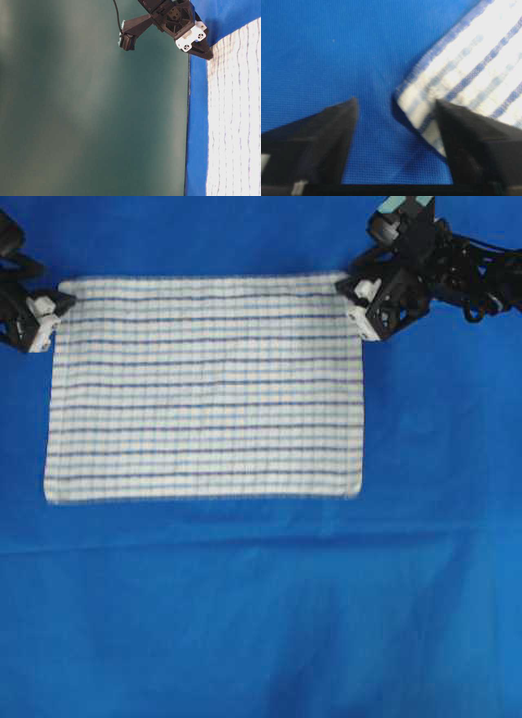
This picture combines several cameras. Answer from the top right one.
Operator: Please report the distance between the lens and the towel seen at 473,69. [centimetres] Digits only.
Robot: 17.4
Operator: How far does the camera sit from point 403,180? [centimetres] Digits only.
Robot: 15.9
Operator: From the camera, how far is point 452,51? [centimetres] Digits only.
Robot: 17.6
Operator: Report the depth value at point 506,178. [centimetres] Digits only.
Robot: 8.6
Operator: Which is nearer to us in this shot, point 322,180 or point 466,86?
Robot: point 322,180
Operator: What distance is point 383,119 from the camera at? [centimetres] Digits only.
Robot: 16.7
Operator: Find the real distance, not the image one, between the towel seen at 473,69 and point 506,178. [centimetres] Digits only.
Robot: 10.0
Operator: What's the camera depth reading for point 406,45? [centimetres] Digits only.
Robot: 17.6
